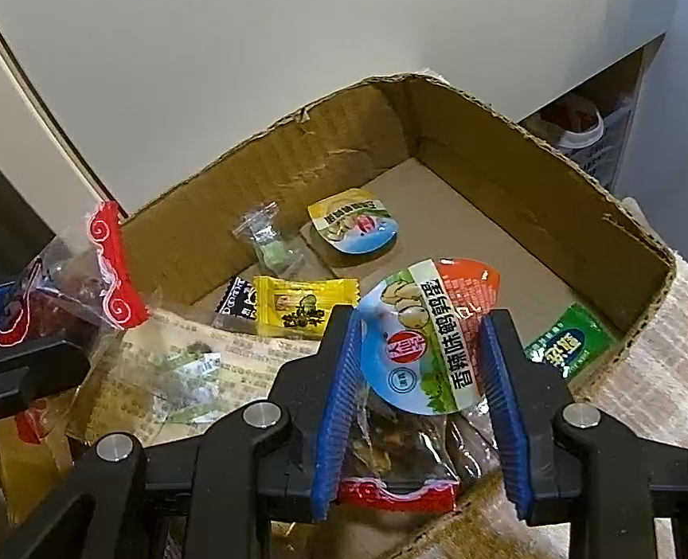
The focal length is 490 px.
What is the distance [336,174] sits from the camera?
0.816 feet

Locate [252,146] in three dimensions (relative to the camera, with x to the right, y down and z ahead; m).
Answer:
(-0.043, -0.060, 0.219)

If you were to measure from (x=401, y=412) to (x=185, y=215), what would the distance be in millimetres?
138

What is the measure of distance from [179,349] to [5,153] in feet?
0.481

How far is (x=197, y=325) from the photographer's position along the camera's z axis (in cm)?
20.2

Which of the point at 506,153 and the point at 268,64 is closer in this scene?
the point at 506,153

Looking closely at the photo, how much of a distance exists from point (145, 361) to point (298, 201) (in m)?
0.110

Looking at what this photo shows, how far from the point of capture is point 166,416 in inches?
7.02

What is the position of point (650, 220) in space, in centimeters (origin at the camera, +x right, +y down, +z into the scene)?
(50.8, -8.5, 70.3)

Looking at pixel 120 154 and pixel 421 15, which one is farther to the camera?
pixel 421 15

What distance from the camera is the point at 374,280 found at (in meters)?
0.230

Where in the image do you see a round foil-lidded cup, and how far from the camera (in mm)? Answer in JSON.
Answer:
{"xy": [424, 341], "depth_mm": 130}

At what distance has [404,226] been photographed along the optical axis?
0.240 meters

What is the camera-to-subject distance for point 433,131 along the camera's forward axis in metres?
0.234

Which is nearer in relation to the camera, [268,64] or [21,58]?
[21,58]

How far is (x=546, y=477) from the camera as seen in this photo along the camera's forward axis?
0.065 metres

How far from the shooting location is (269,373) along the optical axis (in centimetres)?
18.4
